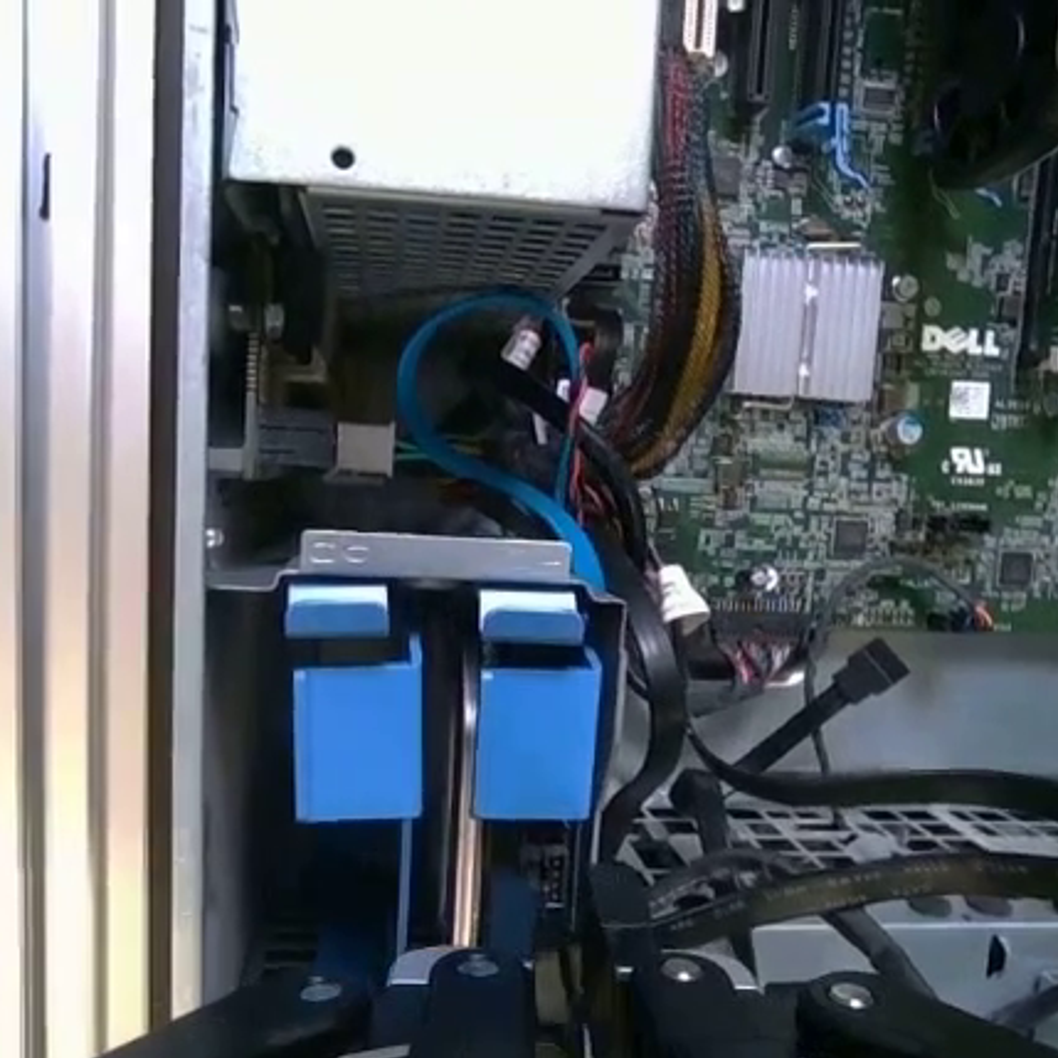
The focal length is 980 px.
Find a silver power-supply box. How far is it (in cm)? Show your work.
Position in the image: (462, 146)
Edge pixels: (230, 150), (649, 150)
Span in pixels = 649 - 230 = 419 px
True span ~ 6.1 cm
Depth = focal length * true span / span in pixels = 980 * 6.1 / 419 = 14.3 cm
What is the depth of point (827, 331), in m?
0.28
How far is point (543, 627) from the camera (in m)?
0.16
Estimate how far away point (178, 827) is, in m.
0.15
